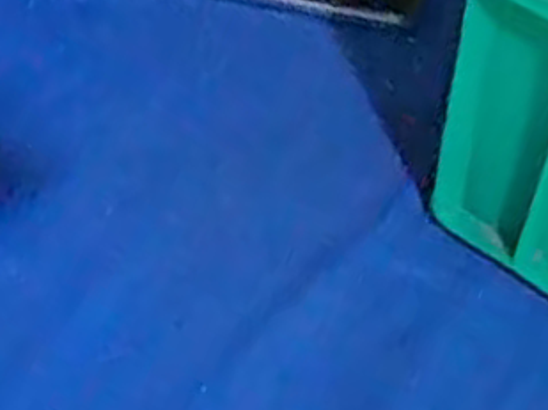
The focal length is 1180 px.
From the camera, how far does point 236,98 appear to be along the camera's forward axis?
55.5 centimetres

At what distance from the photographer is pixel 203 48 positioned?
57.8 centimetres

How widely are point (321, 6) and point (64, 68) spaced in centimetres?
13.0

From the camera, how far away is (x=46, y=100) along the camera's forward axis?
560 millimetres

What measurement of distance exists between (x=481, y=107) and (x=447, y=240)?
6.6cm

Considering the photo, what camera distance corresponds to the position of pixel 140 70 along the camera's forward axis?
1.901 feet

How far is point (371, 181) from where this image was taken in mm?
514

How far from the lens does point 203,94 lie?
0.562 meters

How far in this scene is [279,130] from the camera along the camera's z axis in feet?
1.767

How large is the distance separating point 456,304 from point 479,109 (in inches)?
3.17

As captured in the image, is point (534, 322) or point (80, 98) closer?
point (534, 322)

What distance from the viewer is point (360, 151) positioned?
1.728 feet

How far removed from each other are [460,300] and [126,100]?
0.190 meters

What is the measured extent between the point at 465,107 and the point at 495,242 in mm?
60

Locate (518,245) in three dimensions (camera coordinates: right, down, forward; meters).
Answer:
(0.096, 0.016, 0.473)

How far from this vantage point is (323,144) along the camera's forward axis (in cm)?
52.9

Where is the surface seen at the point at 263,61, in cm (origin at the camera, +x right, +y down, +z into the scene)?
(-0.5, -6.9, 56.4)

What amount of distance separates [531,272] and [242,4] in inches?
7.90

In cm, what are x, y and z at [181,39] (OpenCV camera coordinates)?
(-4.6, -8.2, 58.6)
